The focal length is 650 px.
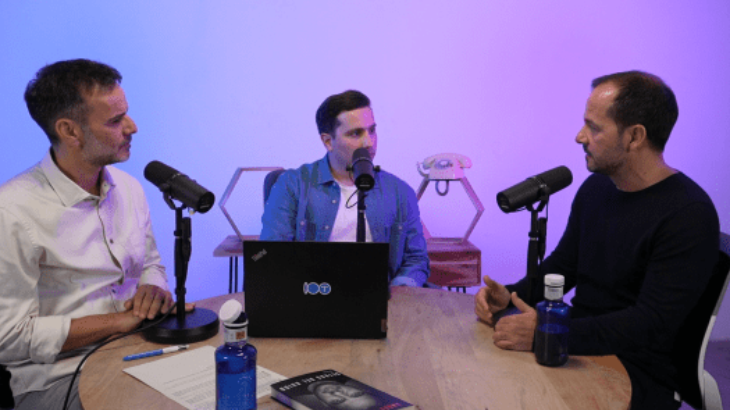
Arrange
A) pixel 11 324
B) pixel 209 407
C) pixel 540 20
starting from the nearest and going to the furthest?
1. pixel 209 407
2. pixel 11 324
3. pixel 540 20

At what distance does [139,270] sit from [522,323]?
45.4 inches

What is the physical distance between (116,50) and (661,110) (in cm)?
305

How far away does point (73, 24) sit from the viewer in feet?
12.3

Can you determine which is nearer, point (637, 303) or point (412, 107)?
point (637, 303)

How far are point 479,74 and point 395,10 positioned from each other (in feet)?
2.06

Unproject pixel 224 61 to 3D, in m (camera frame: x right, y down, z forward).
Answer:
(-0.83, -0.85, 3.84)

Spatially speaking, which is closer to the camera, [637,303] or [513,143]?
[637,303]

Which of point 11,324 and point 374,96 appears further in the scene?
point 374,96

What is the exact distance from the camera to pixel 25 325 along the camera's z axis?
153cm

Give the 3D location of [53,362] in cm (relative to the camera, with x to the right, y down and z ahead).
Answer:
(-75, 38, 157)

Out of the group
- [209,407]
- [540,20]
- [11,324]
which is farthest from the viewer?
[540,20]

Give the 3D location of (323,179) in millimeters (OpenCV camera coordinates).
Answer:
(-169, -101, 2623)

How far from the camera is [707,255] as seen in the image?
1.66 meters

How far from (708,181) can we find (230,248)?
115 inches

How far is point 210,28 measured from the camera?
3813 millimetres

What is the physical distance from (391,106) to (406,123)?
0.14 meters

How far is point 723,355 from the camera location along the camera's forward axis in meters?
3.88

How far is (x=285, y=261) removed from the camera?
5.07 feet

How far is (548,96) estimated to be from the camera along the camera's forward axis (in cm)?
392

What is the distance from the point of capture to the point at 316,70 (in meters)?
3.87

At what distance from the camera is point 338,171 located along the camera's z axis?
2660 mm

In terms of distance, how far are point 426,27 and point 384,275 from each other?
2647 mm
